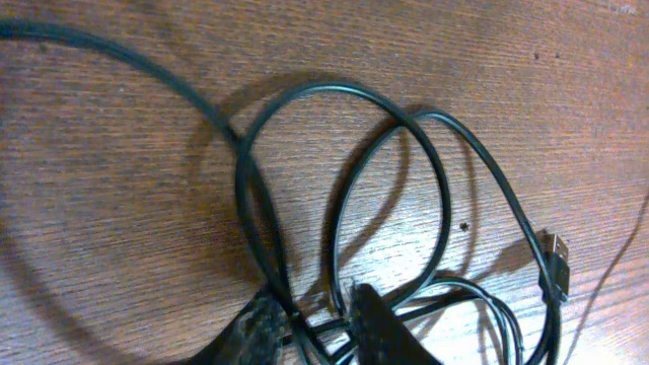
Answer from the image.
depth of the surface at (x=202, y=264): 0.09 m
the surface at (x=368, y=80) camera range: 0.11 m
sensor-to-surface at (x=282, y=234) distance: 0.10 m
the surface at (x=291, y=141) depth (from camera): 0.10 m
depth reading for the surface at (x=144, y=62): 0.08 m
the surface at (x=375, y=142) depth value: 0.11 m
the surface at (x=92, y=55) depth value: 0.08 m
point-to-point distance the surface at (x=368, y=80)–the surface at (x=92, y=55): 0.08 m
